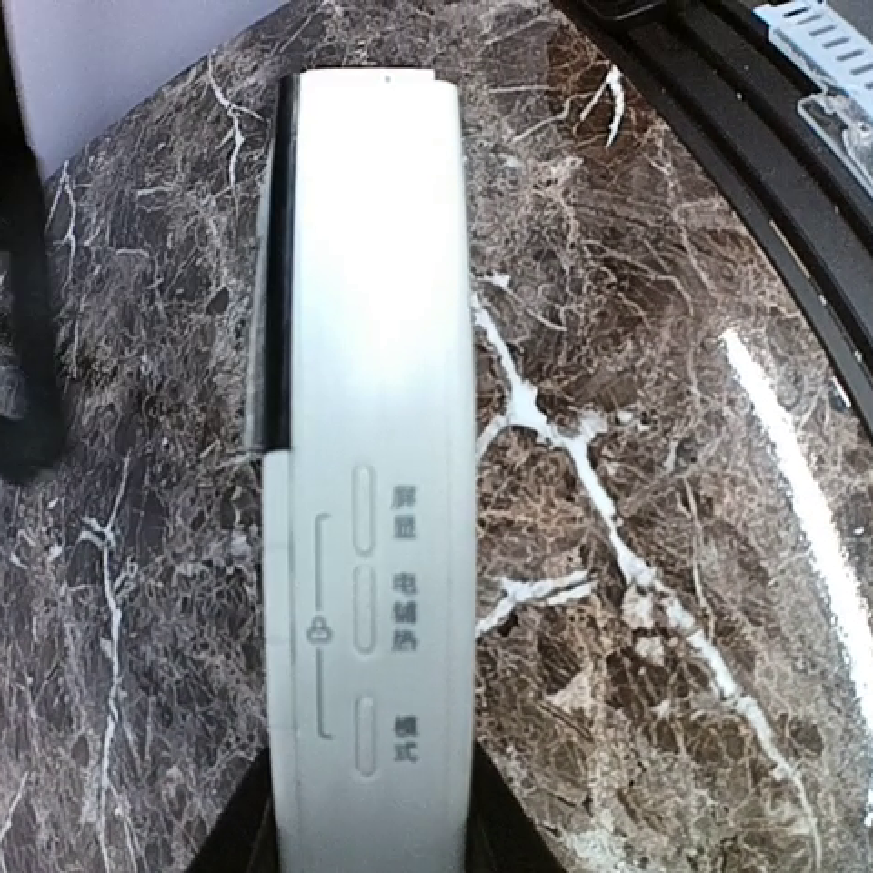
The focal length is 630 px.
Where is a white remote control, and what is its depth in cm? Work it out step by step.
Location: (366, 328)
Edges: (264, 472), (473, 470)
Apparent span = √((473 - 264)² + (472 - 470)²) = 209 px
Actual span ≈ 2.3 cm
Distance = focal length · actual span / apparent span = 630 · 2.3 / 209 = 6.9 cm
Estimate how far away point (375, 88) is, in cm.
7.1
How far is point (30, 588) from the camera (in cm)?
32.9
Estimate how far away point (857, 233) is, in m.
0.177
